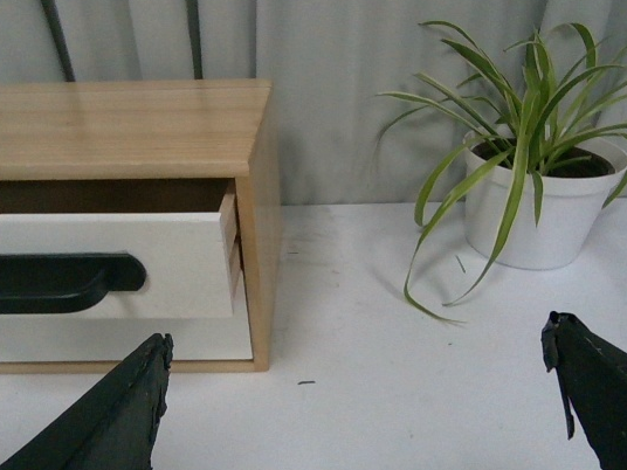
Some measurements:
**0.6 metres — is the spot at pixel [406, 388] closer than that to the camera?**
yes

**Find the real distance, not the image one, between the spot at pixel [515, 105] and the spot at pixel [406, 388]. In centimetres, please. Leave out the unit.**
36.4

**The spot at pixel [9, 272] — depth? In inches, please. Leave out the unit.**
11.1

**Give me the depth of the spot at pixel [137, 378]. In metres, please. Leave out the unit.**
0.085

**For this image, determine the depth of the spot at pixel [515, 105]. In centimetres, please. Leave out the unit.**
56.2

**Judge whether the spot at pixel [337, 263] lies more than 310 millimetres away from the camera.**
yes

